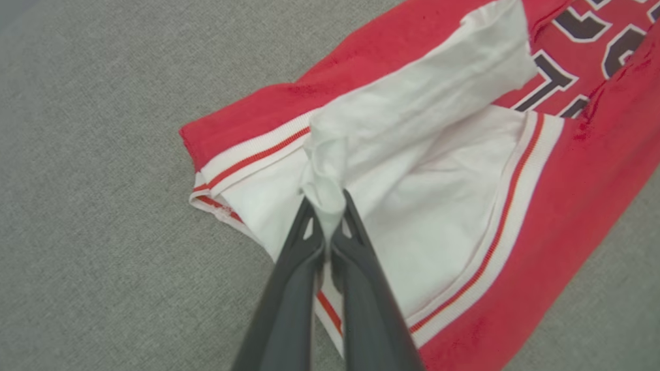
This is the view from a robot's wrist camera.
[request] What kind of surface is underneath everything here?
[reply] It is a plain grey surface with a fine, fabric-like texture.
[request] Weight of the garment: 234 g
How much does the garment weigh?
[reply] The garment weighs 234 g.
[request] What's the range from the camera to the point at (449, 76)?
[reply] 15.0 centimeters
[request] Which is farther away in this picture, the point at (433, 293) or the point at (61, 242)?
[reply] The point at (61, 242)
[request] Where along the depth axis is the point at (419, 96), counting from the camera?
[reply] 14.6 centimeters
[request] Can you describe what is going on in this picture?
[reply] A red and white garment with dark, white-edged lettering lies folded and rumpled on a grey surface. Two dark gripper fingers reach in from the bottom and pinch a bit of the white fabric.
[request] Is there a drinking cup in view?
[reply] No, there is no drinking cup in view.
